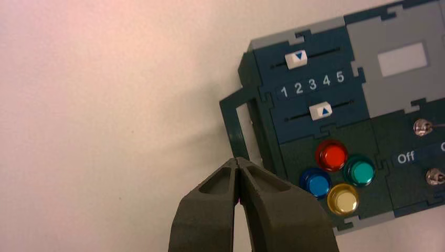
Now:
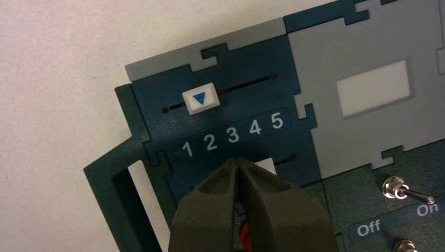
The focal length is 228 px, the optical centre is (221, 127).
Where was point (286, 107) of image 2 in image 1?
[346, 68]
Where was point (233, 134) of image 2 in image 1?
[313, 83]
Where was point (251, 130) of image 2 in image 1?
[324, 82]
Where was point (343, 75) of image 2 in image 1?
[381, 50]
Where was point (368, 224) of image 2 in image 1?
[405, 154]
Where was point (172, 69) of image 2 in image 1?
[278, 42]
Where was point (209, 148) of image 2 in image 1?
[297, 92]
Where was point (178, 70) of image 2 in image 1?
[281, 43]
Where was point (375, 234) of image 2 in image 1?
[411, 163]
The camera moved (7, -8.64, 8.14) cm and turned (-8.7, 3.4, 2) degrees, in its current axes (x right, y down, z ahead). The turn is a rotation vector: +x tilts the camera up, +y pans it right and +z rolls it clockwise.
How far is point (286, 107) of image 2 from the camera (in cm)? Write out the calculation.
In image 1: (346, 68)
Lens distortion: small
With the camera's turn undone = (346, 68) rotated by (8.7, -3.4, -2) degrees = (332, 27)
Shift in y = 27 - 107 = -80 px
Pixels from centre = 27 - 127 = -100 px
Depth = (focal length * move down - pixels from centre * move ahead) / shift = (228 * (-8.64) - (-100) * 8.14) / (-80) = (-1969.92 - (-814)) / (-80) = -1155.92 / (-80) = 14.4 cm
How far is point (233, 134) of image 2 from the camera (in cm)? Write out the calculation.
In image 1: (313, 83)
Lens distortion: small
With the camera's turn undone = (313, 83) rotated by (8.7, -3.4, -2) degrees = (299, 44)
Shift in y = 44 - 134 = -90 px
Pixels from centre = 44 - 127 = -83 px
Depth = (focal length * move down - pixels from centre * move ahead) / shift = (228 * (-8.64) - (-83) * 8.14) / (-90) = (-1969.92 - (-675.62)) / (-90) = -1294.3 / (-90) = 14.4 cm
